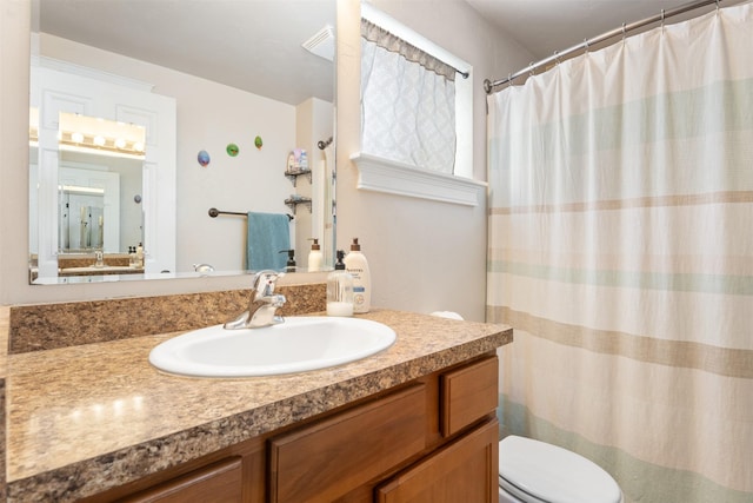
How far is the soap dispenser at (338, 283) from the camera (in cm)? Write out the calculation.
Edge pixels: (340, 250), (340, 316)
True span ~ 19.6 cm
Span in pixels = 316 - 250 = 66 px
Focal length ~ 360 px
Distance = focal length * true span / span in pixels = 360 * 19.6 / 66 = 106.9 cm
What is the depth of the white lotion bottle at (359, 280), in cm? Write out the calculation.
Edge pixels: (352, 239), (368, 311)
True span ~ 23.2 cm
Span in pixels = sqrt((368 - 352)**2 + (311 - 239)**2) = 74 px
Distance = focal length * true span / span in pixels = 360 * 23.2 / 74 = 112.9 cm
